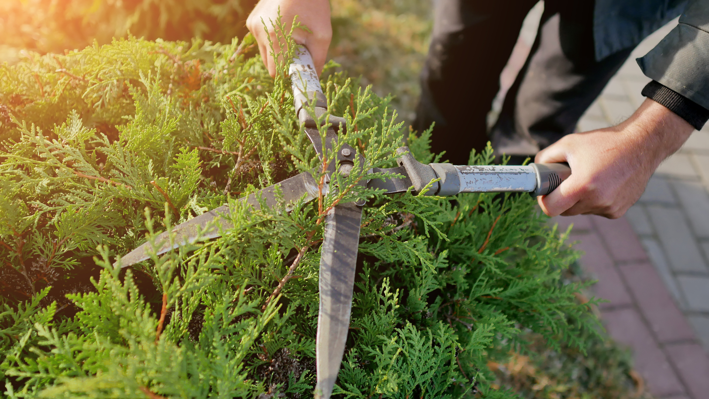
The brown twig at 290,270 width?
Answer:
0.006 metres
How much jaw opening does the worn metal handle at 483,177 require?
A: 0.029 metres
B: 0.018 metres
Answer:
A: 0.029 metres
